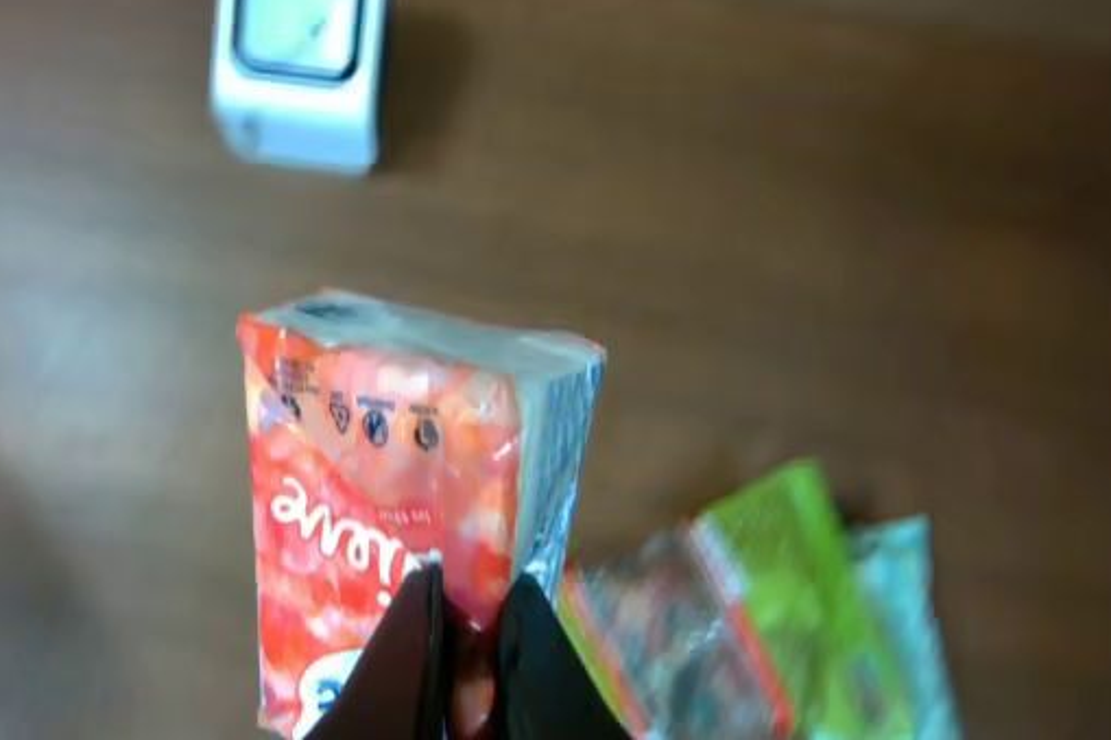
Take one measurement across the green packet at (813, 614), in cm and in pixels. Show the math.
Actual size ~ 6.8 cm
Opposite edges: (745, 642), (863, 595)
Apparent size = sqrt((863 - 745)**2 + (642 - 595)**2) = 127 px
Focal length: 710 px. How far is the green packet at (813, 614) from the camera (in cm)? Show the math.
Distance = focal length * actual size / apparent size = 710 * 6.8 / 127 = 38.0 cm
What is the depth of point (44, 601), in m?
0.40
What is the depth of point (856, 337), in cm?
43.2
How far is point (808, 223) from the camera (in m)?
0.45
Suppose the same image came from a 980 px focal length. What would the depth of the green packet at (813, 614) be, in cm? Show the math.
Distance = focal length * actual size / apparent size = 980 * 6.8 / 127 = 52.5 cm
